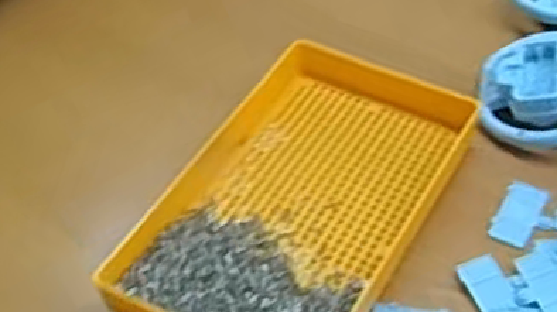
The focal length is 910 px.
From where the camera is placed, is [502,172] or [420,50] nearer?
[502,172]

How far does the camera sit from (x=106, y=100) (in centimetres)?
71.9

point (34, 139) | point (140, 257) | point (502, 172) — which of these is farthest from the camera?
point (34, 139)

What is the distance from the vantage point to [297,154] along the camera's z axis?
635 millimetres

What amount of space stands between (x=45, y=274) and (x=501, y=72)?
1.144ft

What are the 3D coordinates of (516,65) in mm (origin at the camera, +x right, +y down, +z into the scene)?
(174, -66, 655)

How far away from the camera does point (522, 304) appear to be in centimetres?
54.8

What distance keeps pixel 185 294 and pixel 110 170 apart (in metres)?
0.16

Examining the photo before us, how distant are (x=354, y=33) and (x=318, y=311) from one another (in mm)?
296

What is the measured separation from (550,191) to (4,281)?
1.196ft

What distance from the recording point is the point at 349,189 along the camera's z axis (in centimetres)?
61.0

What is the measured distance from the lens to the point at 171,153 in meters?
0.69

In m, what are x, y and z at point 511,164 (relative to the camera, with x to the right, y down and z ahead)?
(0.163, 0.006, 0.627)

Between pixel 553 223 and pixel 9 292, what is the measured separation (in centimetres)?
35.4

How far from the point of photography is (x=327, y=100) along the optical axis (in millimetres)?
668

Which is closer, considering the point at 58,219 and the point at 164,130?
the point at 58,219

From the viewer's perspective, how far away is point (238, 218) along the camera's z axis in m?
0.59

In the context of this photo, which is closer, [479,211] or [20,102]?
[479,211]

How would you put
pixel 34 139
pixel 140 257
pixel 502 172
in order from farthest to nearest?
1. pixel 34 139
2. pixel 502 172
3. pixel 140 257

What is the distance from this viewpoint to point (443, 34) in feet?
2.46

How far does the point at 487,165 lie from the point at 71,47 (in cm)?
35.2

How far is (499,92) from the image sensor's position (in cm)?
65.2

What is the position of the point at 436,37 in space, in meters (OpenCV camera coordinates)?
(0.131, -0.098, 0.747)
